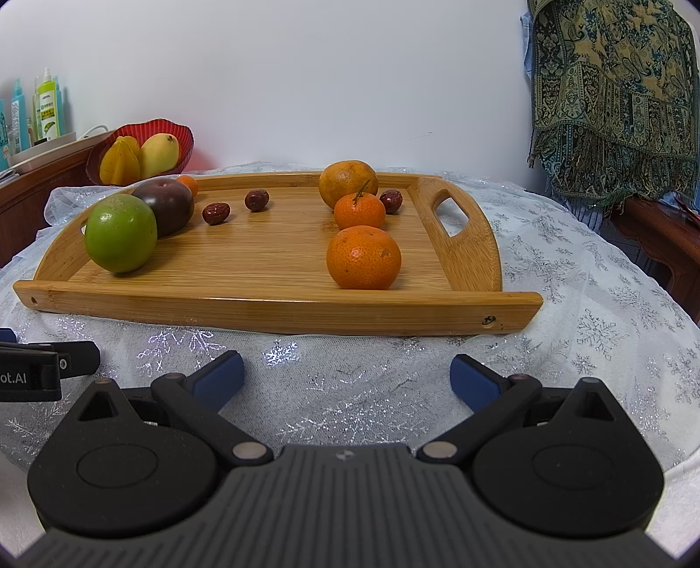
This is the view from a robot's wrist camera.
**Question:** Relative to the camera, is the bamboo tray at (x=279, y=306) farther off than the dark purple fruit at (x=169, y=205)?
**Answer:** No

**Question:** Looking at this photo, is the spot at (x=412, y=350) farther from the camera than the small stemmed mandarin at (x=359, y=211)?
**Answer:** No

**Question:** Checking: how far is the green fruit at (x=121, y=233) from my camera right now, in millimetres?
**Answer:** 180

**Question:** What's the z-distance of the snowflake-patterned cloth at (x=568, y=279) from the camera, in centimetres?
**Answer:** 22.5

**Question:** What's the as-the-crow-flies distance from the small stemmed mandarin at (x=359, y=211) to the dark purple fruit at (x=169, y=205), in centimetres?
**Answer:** 16.4

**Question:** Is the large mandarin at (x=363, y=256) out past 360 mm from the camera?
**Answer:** No

